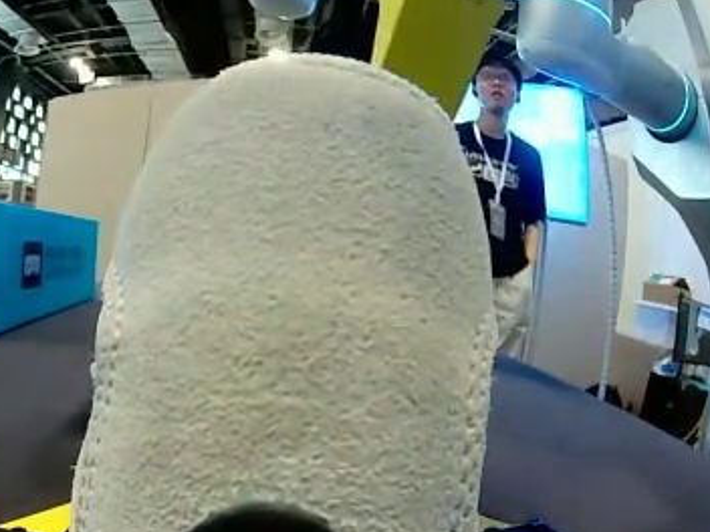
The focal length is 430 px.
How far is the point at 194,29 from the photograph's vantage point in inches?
197.60

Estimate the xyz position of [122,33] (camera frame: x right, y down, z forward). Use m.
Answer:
(-2.963, -3.479, 4.734)

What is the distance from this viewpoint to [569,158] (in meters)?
1.750

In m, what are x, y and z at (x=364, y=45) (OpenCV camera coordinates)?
(0.009, -0.099, 0.174)

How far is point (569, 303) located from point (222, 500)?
2.836 m

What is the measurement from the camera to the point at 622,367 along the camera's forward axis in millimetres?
2457

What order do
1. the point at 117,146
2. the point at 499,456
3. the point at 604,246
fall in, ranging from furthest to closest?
1. the point at 604,246
2. the point at 117,146
3. the point at 499,456

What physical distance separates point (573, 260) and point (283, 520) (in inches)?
112.04

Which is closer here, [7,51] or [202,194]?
[202,194]

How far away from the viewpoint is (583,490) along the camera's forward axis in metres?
0.192

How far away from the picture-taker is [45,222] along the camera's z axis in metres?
0.424

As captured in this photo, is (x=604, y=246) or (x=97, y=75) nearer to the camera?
(x=604, y=246)

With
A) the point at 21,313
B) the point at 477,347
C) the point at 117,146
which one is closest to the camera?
the point at 477,347

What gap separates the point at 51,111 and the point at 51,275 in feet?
8.330

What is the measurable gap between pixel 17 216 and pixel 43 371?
21.3 cm

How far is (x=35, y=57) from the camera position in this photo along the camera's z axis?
14.978 feet

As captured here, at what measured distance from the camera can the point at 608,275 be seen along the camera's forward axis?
255.4 cm

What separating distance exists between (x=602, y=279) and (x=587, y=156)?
3.790ft

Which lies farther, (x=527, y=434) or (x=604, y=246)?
(x=604, y=246)

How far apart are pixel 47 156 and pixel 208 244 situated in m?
2.948

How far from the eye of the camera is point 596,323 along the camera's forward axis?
8.324 feet

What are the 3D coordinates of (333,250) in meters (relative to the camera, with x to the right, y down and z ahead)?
(-0.003, -0.002, 0.054)

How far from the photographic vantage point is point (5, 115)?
14.699 ft
